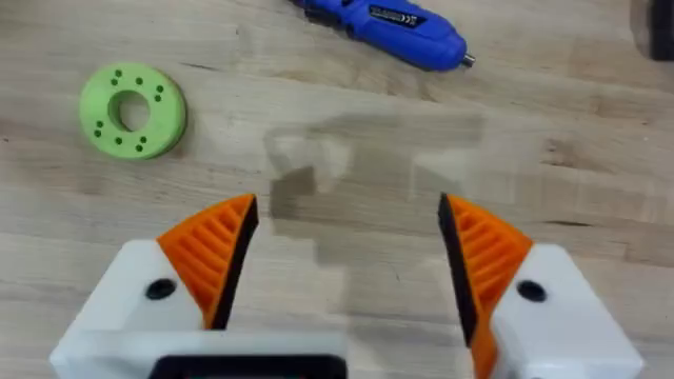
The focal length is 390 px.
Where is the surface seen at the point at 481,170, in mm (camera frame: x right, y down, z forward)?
(144, -14, 397)

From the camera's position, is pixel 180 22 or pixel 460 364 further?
pixel 460 364

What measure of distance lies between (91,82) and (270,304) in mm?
266

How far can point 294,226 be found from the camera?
38.6 centimetres

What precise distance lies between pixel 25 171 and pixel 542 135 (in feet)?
1.671

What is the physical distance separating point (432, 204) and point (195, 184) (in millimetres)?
237

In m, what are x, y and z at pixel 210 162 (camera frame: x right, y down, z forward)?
(-0.128, -0.021, 0.376)

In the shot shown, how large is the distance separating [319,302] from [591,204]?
30.4 cm

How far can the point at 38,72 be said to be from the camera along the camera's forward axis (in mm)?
358

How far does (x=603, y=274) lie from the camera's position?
415 mm

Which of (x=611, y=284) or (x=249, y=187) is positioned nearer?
(x=249, y=187)

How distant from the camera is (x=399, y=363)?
15.93 inches

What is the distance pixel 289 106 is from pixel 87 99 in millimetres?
179

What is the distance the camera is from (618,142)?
40.6cm

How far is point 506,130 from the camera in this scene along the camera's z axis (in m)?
0.396

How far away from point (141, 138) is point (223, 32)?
12.6 cm

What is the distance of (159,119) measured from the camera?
0.350 m

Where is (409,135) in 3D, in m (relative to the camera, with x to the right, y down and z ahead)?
(0.068, -0.049, 0.389)

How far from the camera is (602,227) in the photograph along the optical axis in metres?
0.411

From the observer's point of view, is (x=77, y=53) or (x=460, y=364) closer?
(x=77, y=53)

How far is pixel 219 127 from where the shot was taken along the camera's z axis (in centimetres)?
37.4
